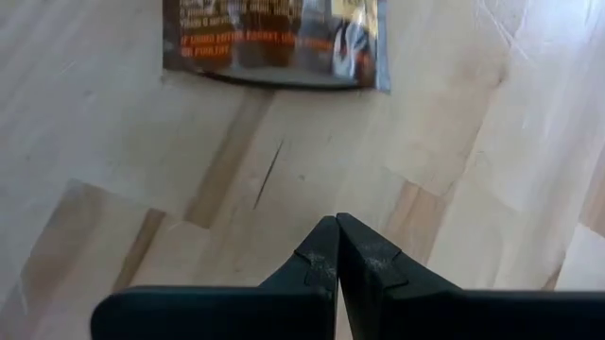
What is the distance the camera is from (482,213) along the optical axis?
142 mm

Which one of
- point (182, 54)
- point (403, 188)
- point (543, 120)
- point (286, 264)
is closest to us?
point (286, 264)

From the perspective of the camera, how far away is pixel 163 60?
9.3cm

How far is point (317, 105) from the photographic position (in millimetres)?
111

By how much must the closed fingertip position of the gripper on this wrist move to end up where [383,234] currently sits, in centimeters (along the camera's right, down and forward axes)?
(2.2, 0.6, 1.4)

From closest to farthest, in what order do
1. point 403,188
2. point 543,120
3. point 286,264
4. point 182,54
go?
1. point 286,264
2. point 182,54
3. point 403,188
4. point 543,120

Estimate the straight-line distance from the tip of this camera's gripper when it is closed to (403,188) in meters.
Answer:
0.037

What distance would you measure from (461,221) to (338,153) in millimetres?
69

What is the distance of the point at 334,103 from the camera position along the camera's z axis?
4.44 inches

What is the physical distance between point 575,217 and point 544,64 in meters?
0.085

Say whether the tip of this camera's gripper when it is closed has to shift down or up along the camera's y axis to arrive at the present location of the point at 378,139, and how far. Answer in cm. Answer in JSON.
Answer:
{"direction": "up", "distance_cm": 3.2}

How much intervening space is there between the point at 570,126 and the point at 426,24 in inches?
4.11

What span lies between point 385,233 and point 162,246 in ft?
0.271

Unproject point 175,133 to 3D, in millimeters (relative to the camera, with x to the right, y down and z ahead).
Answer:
(-40, -12, 95)

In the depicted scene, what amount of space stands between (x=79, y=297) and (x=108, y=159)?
42mm

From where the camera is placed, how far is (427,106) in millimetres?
128

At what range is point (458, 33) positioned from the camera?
0.131m

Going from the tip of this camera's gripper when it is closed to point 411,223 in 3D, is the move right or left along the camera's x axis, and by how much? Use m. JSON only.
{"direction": "right", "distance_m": 0.035}

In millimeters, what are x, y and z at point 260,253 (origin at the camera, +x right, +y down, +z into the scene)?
(-15, 28, 107)

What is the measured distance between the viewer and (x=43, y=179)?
0.084 metres

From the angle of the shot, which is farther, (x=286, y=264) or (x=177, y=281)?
(x=177, y=281)

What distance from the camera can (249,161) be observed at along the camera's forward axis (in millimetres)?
103

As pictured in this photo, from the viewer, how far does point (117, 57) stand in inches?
3.48

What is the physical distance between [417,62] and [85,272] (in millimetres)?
138

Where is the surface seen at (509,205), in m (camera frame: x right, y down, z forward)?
(0.100, 0.016, 0.148)

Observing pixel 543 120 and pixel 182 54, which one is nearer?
pixel 182 54

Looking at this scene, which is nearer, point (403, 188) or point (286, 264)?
point (286, 264)
